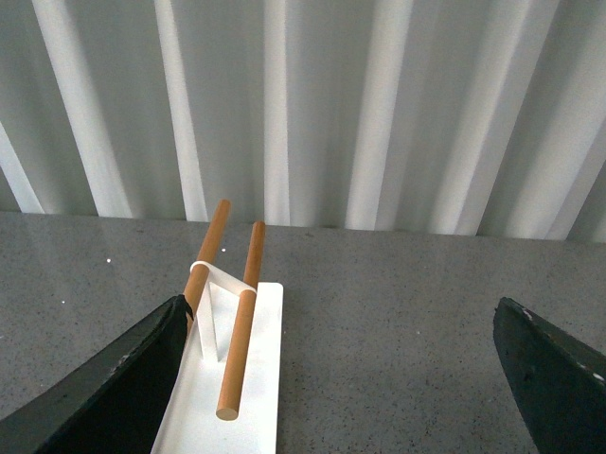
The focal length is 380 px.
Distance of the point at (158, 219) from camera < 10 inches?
no
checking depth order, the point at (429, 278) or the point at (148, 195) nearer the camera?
point at (429, 278)
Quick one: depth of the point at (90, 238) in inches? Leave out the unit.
24.2
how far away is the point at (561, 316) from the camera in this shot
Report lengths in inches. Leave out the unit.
19.8
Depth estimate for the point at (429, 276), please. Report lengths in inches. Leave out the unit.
22.3
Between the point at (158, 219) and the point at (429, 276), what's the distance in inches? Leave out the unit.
18.7
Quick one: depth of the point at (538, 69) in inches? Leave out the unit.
21.1
